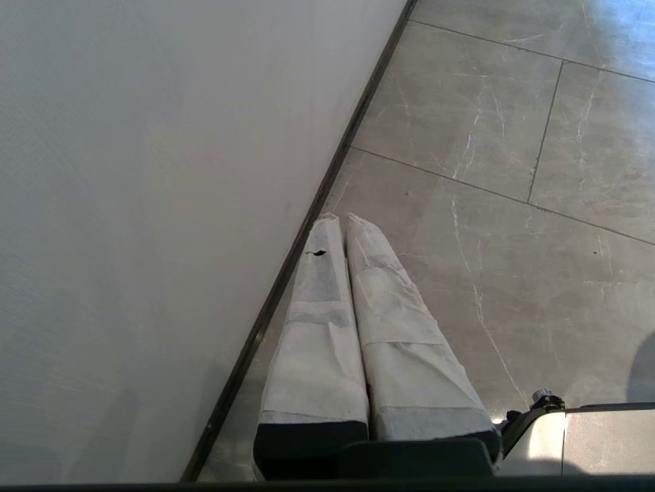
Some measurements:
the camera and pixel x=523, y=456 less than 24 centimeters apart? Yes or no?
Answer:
No.
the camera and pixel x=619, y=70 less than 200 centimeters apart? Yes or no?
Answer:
Yes.
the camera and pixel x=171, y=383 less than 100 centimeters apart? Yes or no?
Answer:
Yes.
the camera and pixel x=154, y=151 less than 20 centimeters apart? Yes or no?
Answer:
No.
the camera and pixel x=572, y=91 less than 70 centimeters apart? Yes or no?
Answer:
No.
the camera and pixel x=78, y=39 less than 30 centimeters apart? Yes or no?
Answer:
Yes.
